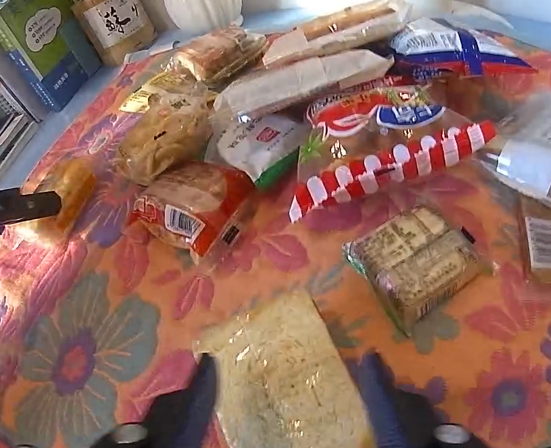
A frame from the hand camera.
Estimate the distance from the camera to the spot at pixel (x=268, y=127). Report lengths in centimeters. A rough figure will do.
24cm

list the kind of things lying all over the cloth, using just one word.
packets

Determine whether the spot at pixel (x=442, y=390) is located at a distance greater than 6cm from the camera. (Y/N)
Y

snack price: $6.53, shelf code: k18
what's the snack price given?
$6.53

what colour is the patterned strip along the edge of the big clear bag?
the strip is red and white.

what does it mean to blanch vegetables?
boil briefly, then cool in ice water

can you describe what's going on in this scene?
a bunch of wrapped foods is spread over a floral cloth, with most of them piled toward the back. some books and a jar stand behind them on the left. dark, blurry gripper tips show at the bottom.

Give me the depth of the spot @ (x=114, y=20). Report lengths in centimeters. A rough figure will do.
44cm

Camera distance of the spot at pixel (x=349, y=119), in centimeters? A rough figure will do.
18cm

